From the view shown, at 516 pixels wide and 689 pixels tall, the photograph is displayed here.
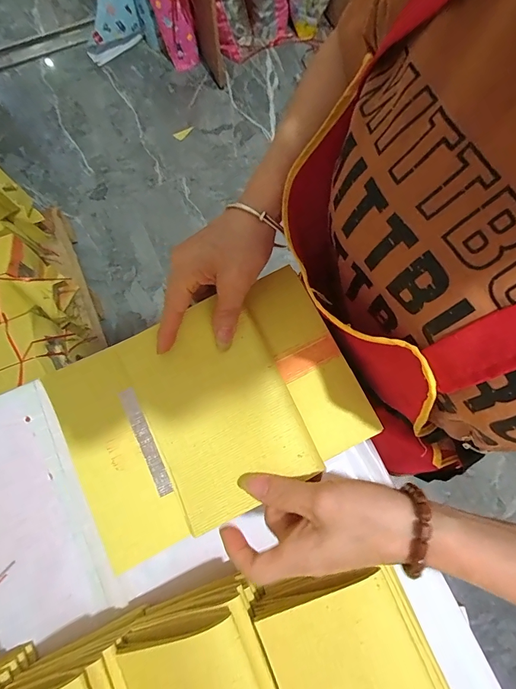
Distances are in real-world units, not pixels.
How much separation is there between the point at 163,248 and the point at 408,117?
1368mm

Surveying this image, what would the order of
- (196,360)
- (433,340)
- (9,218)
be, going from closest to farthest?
(433,340) < (196,360) < (9,218)

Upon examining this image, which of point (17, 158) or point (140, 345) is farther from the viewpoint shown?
point (17, 158)

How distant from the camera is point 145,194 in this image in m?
1.492

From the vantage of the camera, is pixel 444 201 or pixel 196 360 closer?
pixel 444 201

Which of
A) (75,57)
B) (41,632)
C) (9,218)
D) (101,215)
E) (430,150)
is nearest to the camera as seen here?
(430,150)

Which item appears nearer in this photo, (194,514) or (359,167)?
(359,167)

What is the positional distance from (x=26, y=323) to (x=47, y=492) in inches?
25.98

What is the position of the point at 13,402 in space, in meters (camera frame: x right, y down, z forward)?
(-0.284, 0.067, 0.432)

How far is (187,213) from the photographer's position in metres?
1.485

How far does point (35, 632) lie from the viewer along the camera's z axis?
37.7 centimetres

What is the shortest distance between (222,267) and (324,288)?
3.25 inches

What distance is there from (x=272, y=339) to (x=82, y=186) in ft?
5.035

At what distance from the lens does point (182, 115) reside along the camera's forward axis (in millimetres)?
1620

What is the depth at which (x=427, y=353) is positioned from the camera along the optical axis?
19.0 cm

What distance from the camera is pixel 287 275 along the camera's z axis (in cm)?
32.3

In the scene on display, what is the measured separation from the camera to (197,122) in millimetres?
1613

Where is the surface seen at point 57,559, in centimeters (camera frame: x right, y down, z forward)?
(-21.1, 22.7, 39.1)

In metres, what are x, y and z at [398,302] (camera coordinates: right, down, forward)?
(0.074, -0.022, 0.196)

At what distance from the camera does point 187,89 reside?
165.9cm

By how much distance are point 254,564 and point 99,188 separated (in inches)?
63.85

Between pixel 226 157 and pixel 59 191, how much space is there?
0.695 metres

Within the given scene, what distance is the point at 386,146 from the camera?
174mm
